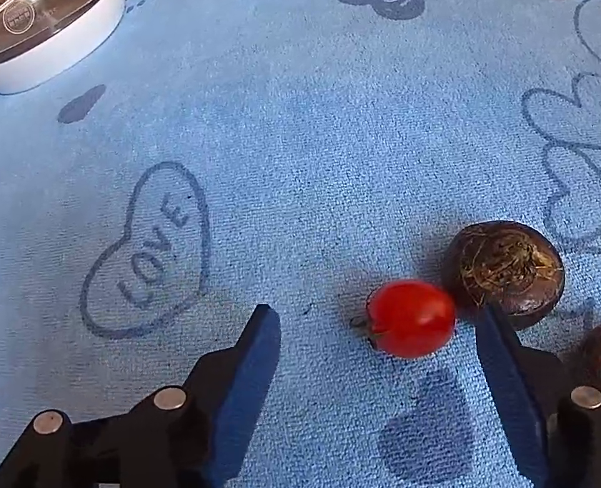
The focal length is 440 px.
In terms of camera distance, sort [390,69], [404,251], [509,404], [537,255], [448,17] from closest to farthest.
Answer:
[509,404] → [537,255] → [404,251] → [390,69] → [448,17]

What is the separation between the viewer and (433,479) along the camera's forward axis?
11.8 centimetres

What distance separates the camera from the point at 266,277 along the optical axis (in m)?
0.16

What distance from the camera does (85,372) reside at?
150 mm

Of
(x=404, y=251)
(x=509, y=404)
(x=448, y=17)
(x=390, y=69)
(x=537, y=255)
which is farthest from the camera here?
(x=448, y=17)

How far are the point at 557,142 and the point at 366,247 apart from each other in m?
0.11

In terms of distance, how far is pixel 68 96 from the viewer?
0.800ft

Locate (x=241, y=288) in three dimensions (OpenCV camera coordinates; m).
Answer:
(-0.022, 0.017, 0.163)

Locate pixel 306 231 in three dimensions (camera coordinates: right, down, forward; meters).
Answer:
(0.002, -0.005, 0.173)

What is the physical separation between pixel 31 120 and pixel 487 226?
0.27 meters

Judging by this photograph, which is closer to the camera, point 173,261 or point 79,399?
point 79,399

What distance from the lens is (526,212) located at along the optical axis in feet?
0.54

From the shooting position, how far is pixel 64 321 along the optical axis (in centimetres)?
16.2

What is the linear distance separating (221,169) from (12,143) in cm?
15.2

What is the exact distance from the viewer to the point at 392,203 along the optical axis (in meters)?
0.17

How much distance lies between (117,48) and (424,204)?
0.24 metres

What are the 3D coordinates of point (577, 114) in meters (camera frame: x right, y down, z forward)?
(0.142, -0.066, 0.188)

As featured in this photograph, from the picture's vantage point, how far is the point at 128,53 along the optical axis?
263 millimetres

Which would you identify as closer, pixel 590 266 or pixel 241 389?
pixel 241 389

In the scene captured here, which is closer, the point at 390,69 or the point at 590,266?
the point at 590,266

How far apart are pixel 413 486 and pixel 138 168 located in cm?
17.7

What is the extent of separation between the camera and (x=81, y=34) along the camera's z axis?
26.1 centimetres
